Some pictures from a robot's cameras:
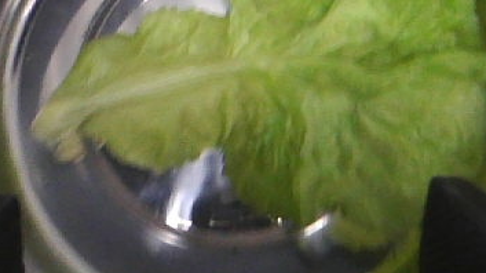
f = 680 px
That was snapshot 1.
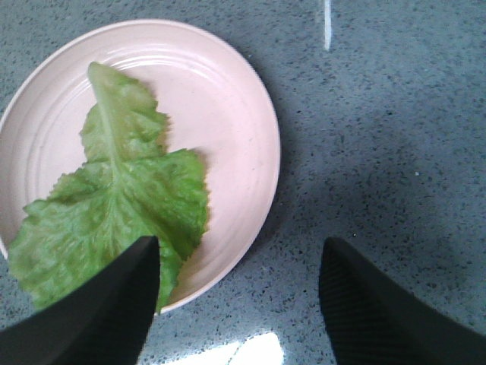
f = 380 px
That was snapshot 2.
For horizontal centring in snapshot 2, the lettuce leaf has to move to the right.
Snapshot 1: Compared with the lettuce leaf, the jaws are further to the left in the image.
